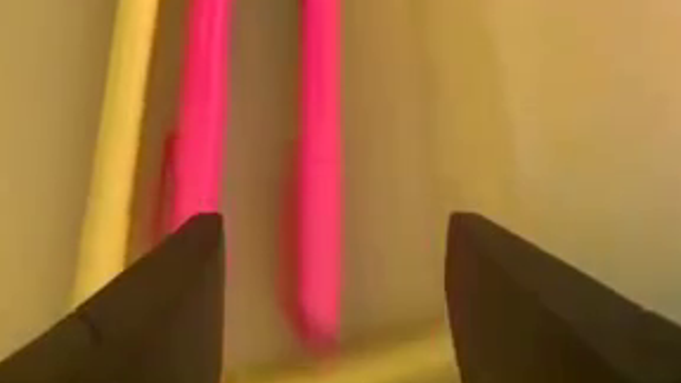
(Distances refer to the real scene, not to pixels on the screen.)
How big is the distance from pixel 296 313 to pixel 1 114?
9.4 cm

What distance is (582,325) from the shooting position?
76 mm

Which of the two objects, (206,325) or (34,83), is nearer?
(206,325)

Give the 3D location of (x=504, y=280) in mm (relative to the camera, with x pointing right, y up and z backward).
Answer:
(18, -10, -88)

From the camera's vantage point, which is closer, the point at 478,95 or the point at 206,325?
the point at 206,325

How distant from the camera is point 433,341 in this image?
8.99 inches

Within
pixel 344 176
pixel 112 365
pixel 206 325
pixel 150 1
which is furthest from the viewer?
pixel 344 176

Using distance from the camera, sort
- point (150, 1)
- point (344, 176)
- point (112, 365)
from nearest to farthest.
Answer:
point (112, 365) → point (150, 1) → point (344, 176)

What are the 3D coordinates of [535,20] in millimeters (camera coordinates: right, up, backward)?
(52, 46, -207)

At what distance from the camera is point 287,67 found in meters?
0.192

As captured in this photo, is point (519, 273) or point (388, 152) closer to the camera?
point (519, 273)

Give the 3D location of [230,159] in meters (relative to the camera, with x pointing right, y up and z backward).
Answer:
(-0.029, 0.008, -0.195)

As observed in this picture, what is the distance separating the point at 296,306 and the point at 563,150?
8.7 centimetres

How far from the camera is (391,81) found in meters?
0.201

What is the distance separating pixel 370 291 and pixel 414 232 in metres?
0.021

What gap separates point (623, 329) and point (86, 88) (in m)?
0.142

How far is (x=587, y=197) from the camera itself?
0.229 metres

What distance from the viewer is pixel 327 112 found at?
0.191 meters

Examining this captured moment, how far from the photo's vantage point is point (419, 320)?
22.6 cm

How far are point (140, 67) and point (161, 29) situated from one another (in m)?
0.011

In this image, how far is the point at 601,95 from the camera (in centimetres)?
22.0

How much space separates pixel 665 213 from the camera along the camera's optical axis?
0.783 ft

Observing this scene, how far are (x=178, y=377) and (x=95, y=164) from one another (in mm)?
121
